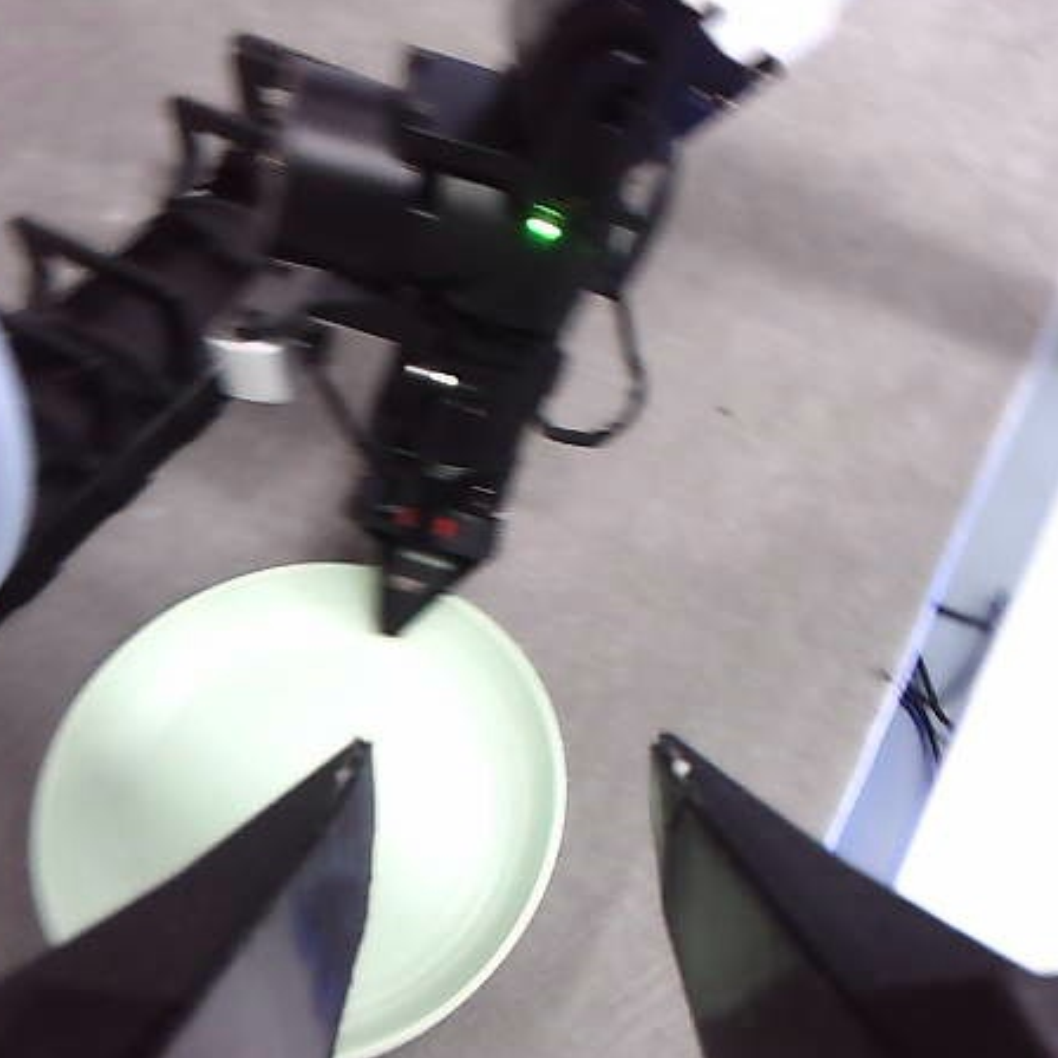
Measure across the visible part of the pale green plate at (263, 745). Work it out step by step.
Real size ≈ 20.5 cm
Opposite edges: (79, 692), (541, 897)
Size in pixels = √((541 − 79)² + (897 − 692)²) = 505 px
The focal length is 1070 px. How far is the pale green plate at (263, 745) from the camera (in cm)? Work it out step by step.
Distance from the camera = focal length × real size / size in pixels = 1070 × 20.5 / 505 = 43.4 cm
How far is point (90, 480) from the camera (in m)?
0.51
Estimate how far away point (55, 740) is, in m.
0.46
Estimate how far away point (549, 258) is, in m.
0.35
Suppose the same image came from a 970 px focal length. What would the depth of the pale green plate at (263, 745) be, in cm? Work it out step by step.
Distance from the camera = focal length × real size / size in pixels = 970 × 20.5 / 505 = 39.4 cm
